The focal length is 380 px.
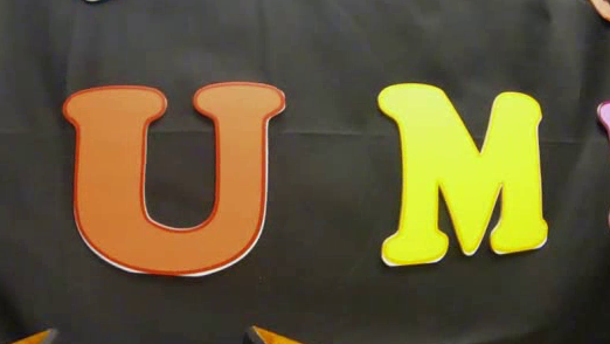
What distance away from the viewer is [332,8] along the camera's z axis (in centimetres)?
53.2

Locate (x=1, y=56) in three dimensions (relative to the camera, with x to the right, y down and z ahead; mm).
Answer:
(-451, -219, 412)

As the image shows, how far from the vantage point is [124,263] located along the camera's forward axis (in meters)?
0.439

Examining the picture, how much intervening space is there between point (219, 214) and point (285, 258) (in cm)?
11.1

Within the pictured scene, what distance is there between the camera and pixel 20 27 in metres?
0.428

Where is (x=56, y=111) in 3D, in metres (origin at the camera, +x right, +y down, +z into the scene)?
(-0.352, -0.105, 0.446)

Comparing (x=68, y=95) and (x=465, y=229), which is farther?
(x=465, y=229)

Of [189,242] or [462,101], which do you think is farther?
[462,101]

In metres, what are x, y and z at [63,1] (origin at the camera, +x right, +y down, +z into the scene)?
(-0.363, -0.331, 0.458)

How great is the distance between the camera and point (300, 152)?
508mm

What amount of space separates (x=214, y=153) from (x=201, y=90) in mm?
103

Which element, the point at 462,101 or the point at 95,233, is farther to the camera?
the point at 462,101

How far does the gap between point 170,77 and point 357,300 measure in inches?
17.48

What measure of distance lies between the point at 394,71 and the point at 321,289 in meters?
0.364

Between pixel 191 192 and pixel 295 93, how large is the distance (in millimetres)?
213

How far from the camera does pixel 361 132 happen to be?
52.4 centimetres

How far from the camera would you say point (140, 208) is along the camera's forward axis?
45.9 cm

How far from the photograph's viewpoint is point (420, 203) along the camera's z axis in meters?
0.527

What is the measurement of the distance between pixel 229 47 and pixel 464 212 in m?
0.442

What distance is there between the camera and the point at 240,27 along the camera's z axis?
0.510 m

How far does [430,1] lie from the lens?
0.554 metres
